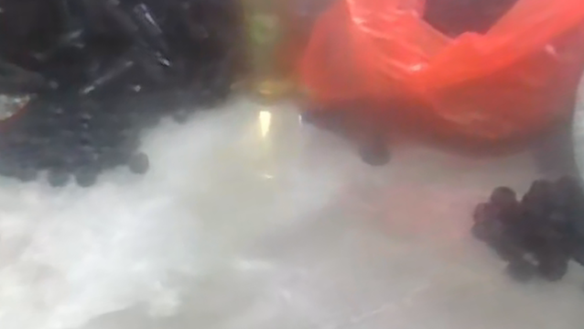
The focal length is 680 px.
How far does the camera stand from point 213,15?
2.512 feet

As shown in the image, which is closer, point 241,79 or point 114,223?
point 114,223

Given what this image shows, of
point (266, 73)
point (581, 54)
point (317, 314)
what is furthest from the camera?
point (266, 73)

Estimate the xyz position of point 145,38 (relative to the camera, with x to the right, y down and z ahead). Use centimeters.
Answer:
(-16.5, -14.0, 76.3)

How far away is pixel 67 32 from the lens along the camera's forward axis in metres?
0.782

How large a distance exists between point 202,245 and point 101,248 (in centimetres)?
9.0

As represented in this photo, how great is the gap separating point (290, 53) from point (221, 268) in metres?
0.257

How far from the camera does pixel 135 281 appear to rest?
55.3 cm

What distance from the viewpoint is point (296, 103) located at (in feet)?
2.340

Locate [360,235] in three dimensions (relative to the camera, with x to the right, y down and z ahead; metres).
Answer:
(0.057, 0.062, 0.590)

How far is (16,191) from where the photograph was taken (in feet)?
2.096

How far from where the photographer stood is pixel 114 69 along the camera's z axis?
2.455 feet

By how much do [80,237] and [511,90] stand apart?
39.8 centimetres

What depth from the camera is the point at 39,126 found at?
0.706 metres

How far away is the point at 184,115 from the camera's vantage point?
722 millimetres

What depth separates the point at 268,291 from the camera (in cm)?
53.9

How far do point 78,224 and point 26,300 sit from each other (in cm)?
9.0

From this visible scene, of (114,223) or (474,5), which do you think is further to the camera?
(474,5)

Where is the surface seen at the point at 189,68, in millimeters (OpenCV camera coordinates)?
(-114, -105, 754)

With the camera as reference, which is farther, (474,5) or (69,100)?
(474,5)

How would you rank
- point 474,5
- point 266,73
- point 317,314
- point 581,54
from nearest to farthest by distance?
point 317,314
point 581,54
point 266,73
point 474,5

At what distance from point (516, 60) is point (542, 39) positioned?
2.5 cm

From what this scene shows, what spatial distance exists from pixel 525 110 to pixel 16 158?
0.483 meters
